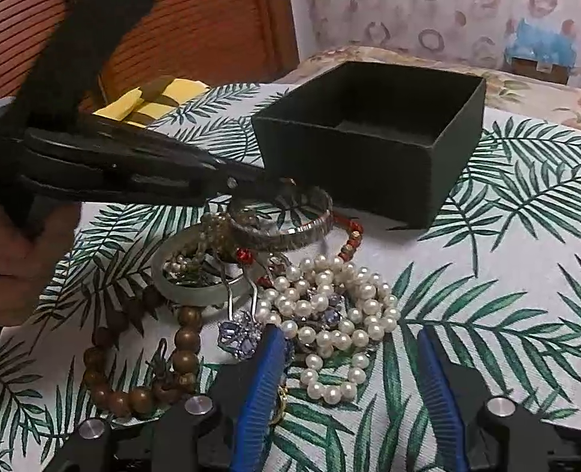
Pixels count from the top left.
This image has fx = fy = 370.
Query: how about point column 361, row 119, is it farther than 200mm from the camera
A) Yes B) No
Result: A
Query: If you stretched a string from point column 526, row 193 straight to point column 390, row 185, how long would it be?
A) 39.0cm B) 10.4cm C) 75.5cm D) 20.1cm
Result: B
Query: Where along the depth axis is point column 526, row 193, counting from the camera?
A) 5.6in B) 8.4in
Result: B
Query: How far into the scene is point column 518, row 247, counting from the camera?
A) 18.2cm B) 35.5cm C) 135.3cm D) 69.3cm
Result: A
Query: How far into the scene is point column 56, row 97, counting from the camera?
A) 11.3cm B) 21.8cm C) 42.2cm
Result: A
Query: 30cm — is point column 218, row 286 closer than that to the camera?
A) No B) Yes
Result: B
